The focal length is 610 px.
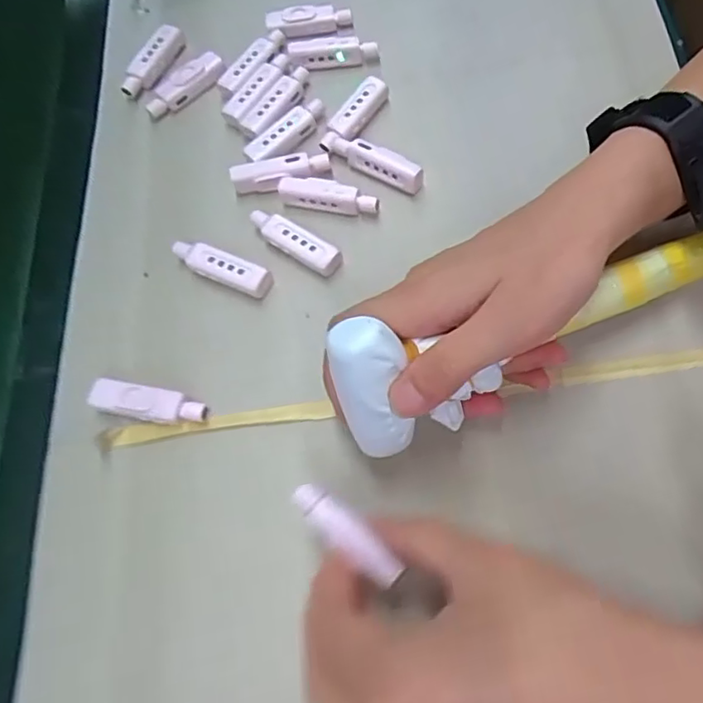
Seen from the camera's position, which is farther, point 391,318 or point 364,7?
point 364,7

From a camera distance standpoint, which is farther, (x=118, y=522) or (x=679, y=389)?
(x=118, y=522)

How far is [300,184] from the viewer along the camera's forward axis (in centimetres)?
35.0

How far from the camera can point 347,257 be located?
0.340m

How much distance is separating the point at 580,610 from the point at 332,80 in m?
0.341

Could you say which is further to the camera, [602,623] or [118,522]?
[118,522]

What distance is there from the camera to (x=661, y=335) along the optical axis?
0.944ft

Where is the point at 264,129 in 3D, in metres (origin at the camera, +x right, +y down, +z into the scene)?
(-0.048, -0.134, 0.367)

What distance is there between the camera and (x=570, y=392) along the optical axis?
29.1 centimetres

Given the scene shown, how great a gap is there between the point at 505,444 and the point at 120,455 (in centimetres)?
19.3

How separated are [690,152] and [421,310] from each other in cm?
15.0

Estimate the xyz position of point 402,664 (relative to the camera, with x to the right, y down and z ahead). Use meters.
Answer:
(0.017, 0.094, 0.189)

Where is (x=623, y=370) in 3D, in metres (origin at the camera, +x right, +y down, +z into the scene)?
(0.139, 0.009, 0.289)

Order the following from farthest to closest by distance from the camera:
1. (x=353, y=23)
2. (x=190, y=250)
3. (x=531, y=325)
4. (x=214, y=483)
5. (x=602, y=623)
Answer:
1. (x=353, y=23)
2. (x=190, y=250)
3. (x=214, y=483)
4. (x=531, y=325)
5. (x=602, y=623)

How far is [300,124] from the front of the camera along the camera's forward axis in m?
0.367

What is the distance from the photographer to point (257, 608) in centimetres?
28.9

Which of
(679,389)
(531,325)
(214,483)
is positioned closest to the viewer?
(531,325)

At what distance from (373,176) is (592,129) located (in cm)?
12.7

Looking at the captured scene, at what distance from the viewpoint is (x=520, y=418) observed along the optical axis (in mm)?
291

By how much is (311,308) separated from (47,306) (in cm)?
14.9

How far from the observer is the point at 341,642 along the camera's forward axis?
0.205 m

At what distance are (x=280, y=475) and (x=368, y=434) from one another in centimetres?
6.4

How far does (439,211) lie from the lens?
0.348 m
